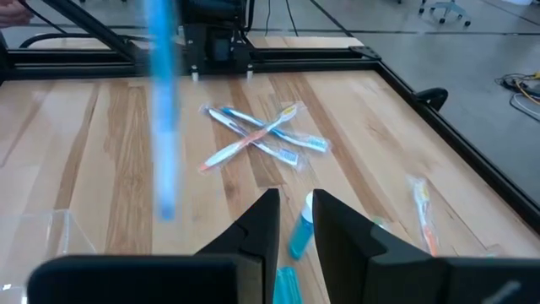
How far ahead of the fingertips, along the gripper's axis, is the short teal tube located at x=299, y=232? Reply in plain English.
The forward distance from the fingertips along the tool axis to the short teal tube located at x=299, y=232 is 133 millimetres.
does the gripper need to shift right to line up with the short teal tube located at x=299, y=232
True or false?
true
